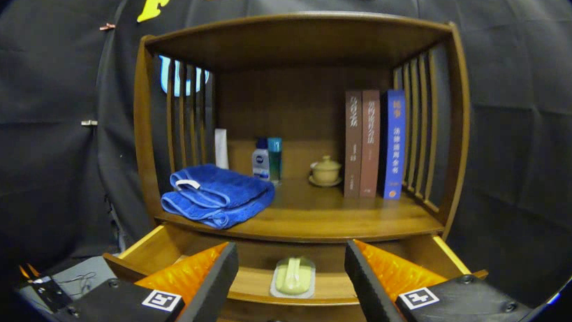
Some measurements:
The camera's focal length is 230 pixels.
Looking at this photo, is the white tube at 221,148 or the folded blue towel at 218,193 farther from where the picture was taken?
=> The white tube
In this photo, does the saucer at 325,182 lie less than 380 mm from the point the shot was taken from?
=> No
How far from the camera would you say the spot at pixel 452,72 is (millimetres)?
=> Approx. 276 mm
Any idea how far the saucer at 325,182 is from the white tube at 221,148 (millimetres)?
=> Approx. 294 mm
Depth estimate for the spot at pixel 119,224, please. (Unit: millimetres)
=> Approx. 1056 mm
Does the camera see the spot at pixel 297,305 at a greater distance than the spot at pixel 216,3?
=> No
Between the spot at pixel 353,213 and the spot at pixel 431,238, which is further from where the shot was taken?
=> The spot at pixel 353,213
What is the distance between the folded blue towel at 218,193 and the spot at pixel 135,102, measured point to point (millimetres)?
=> Approx. 242 mm
